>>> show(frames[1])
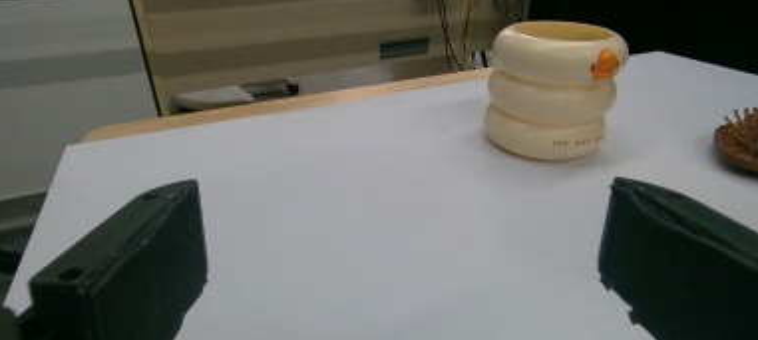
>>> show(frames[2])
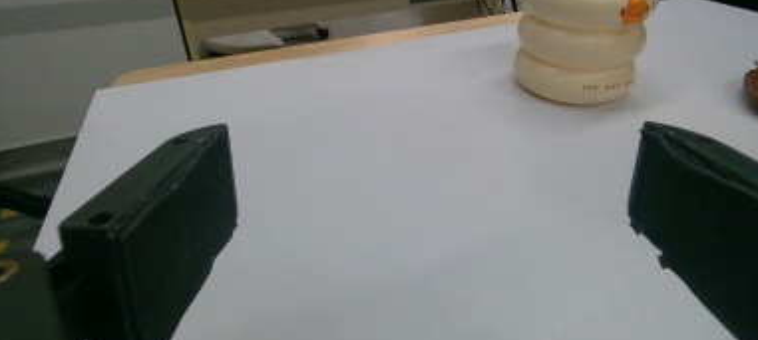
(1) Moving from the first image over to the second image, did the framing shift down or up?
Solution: down
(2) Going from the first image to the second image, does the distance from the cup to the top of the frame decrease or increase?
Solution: decrease
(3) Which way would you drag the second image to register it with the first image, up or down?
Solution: down
